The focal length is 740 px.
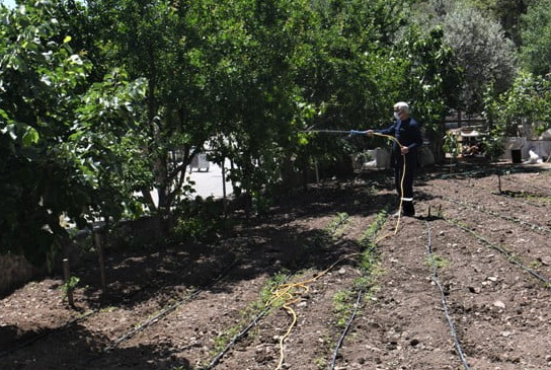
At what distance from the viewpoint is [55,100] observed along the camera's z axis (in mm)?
6635

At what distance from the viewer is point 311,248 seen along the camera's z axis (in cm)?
1088

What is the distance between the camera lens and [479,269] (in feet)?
28.9

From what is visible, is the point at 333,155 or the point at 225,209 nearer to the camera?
the point at 225,209

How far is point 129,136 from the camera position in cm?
753

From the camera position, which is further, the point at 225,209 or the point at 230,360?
the point at 225,209

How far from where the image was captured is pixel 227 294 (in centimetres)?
871

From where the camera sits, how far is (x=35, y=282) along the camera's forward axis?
934 centimetres

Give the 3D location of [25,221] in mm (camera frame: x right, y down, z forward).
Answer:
(-2155, 315, 6395)

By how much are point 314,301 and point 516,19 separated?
53232 mm

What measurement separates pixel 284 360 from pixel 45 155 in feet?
8.62

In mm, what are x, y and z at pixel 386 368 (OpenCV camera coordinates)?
(898, 1484, 5965)

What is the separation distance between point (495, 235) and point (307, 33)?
229 inches

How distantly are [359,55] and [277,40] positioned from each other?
4.46 meters

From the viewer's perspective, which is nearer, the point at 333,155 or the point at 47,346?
the point at 47,346

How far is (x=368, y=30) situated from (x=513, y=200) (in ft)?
20.2

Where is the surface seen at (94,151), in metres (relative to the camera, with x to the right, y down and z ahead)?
(-1.53, -0.28, 6.27)

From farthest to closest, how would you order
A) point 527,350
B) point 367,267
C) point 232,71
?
point 232,71 → point 367,267 → point 527,350

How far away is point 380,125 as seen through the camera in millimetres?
17163

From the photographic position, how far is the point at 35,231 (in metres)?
6.32

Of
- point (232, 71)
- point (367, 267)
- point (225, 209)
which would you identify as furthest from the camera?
point (225, 209)

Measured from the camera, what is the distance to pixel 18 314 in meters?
7.95

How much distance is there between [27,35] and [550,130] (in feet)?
53.1
